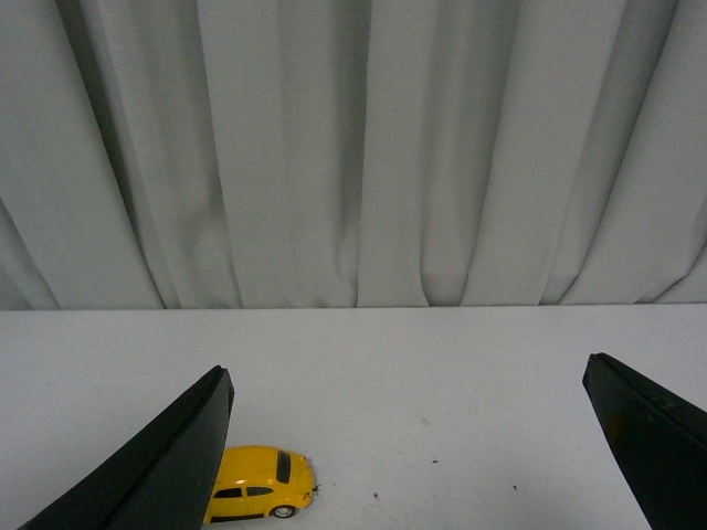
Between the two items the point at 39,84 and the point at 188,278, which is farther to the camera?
the point at 188,278

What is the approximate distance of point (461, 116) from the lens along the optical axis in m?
0.419

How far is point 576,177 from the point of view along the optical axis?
44.1 centimetres

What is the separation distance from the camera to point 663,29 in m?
0.375

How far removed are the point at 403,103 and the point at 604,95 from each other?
19.1cm

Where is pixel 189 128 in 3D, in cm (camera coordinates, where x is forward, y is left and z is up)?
(42.0, 15.8, 13.6)

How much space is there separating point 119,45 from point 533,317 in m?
0.516

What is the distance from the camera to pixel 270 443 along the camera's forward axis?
15.27 inches

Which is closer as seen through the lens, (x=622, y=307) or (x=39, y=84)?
(x=39, y=84)

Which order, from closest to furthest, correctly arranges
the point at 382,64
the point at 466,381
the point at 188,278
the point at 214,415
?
the point at 214,415
the point at 382,64
the point at 466,381
the point at 188,278

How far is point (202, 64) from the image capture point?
1.276 feet

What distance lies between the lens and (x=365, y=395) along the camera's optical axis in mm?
437

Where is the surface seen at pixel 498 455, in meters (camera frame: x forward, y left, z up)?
(0.376, -0.125, -0.159)

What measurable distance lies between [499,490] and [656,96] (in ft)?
1.214

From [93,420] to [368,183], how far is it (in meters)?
0.348

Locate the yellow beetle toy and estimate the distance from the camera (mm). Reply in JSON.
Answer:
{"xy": [256, 495], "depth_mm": 317}

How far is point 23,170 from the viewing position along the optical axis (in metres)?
0.435

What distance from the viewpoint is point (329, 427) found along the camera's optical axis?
1.324 ft
